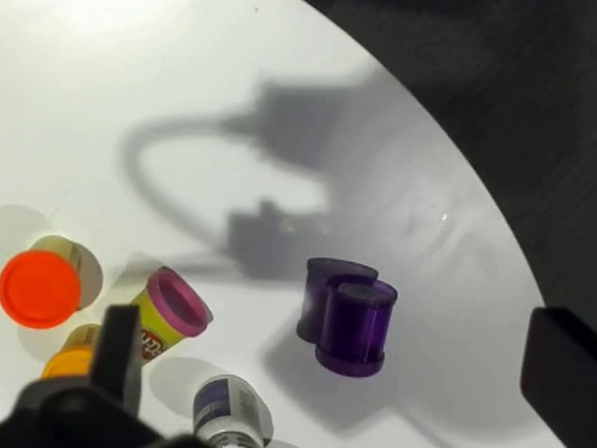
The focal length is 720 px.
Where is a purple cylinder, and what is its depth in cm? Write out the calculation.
Pixel: (359, 303)
Opposite edges: (345, 374), (365, 283)
Size in pixels = sqrt((365 - 345)^2 + (374 - 283)^2) = 93 px
Actual size ≈ 6.1 cm
Depth = focal length * actual size / size in pixels = 720 * 6.1 / 93 = 47.2 cm
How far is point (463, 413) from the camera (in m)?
0.53
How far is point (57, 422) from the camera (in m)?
0.11
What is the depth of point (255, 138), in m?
0.47
